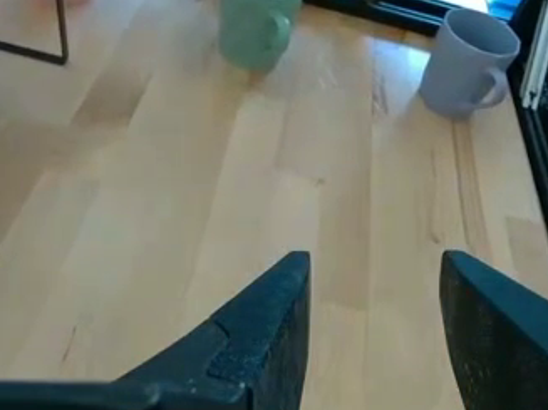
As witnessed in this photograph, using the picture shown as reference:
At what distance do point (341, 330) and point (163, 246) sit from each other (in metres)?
0.15

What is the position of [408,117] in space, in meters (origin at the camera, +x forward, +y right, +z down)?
(0.602, 0.153, -0.099)

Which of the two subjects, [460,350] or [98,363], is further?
[98,363]

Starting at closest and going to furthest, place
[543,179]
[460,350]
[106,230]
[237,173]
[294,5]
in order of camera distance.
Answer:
[460,350]
[106,230]
[237,173]
[294,5]
[543,179]

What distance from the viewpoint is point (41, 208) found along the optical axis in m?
0.45

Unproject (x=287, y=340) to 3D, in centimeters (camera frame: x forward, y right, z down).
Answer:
(7.8, 0.2, 1.9)

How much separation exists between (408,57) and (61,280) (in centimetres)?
48.6

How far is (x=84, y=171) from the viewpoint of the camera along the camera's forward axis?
1.558 feet

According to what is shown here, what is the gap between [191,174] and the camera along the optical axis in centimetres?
49.4

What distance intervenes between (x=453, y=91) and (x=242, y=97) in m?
0.23

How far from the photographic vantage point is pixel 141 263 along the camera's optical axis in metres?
0.43

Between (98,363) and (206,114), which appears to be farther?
(206,114)

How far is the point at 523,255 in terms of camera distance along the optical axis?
1.671ft

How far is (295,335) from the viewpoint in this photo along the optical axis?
84 mm

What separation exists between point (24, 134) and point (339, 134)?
29.5 centimetres

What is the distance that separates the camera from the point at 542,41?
2.150 feet

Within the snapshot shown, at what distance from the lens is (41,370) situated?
371 mm

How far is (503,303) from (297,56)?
1.925 ft

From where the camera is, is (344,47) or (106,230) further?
(344,47)

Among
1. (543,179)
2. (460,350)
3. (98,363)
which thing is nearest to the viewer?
(460,350)

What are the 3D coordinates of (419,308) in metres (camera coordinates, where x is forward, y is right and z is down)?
(0.450, 0.123, 0.087)

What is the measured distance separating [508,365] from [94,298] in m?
0.37

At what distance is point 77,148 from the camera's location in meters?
0.49
